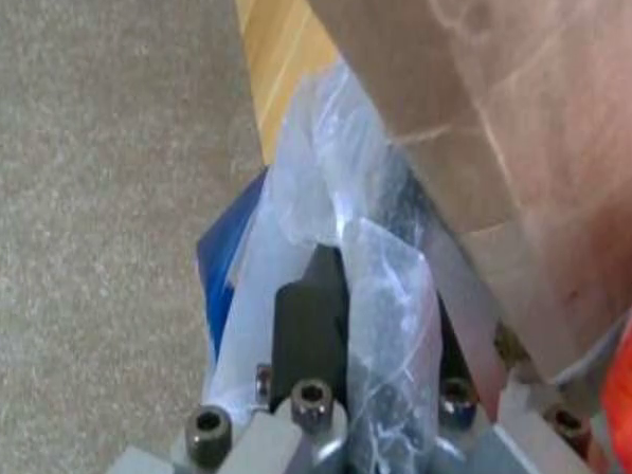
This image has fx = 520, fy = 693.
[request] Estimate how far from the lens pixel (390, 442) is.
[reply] 10.2 cm
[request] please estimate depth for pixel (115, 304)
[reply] 44.0 cm
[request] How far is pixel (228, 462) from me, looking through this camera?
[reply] 8.0 cm
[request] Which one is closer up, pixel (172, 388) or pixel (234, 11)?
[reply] pixel (172, 388)
